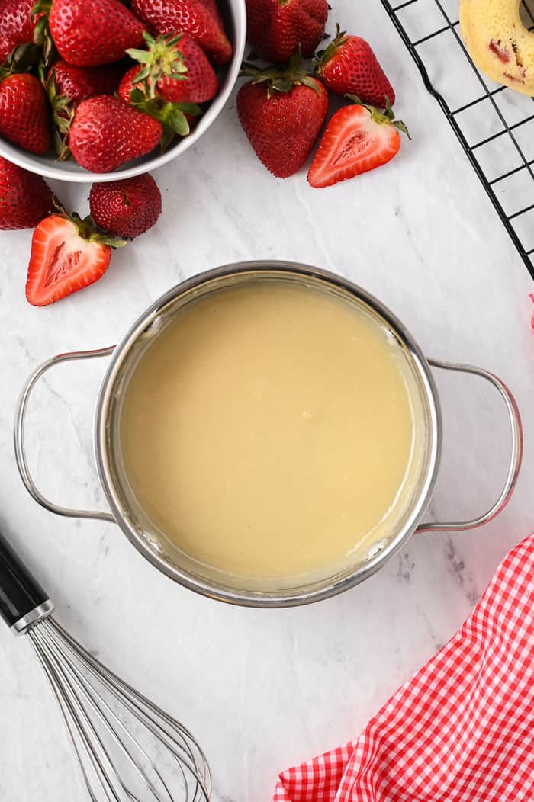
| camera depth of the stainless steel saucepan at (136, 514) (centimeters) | 58 |
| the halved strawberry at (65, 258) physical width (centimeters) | 4 |
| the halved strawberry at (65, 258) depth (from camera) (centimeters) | 60 |
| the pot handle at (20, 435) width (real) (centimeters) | 7 |
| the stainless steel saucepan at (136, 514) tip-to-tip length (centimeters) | 23 |
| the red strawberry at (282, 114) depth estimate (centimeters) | 58 |
